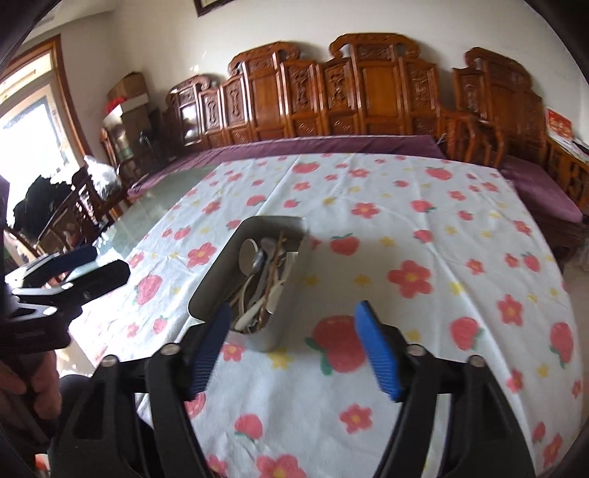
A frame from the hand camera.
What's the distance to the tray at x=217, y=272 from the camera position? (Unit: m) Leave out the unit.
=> 0.329
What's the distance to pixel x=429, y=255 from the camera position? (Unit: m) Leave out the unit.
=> 0.320
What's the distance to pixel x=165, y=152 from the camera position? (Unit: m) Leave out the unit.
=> 1.666
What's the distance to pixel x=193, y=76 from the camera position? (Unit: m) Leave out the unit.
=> 1.276
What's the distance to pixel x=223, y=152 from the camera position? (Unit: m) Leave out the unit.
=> 1.371
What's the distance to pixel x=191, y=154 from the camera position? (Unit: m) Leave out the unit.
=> 1.613
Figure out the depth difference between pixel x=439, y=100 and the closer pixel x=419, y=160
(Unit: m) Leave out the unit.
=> 0.281
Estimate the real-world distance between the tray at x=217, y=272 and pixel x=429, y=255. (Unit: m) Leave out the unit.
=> 0.336
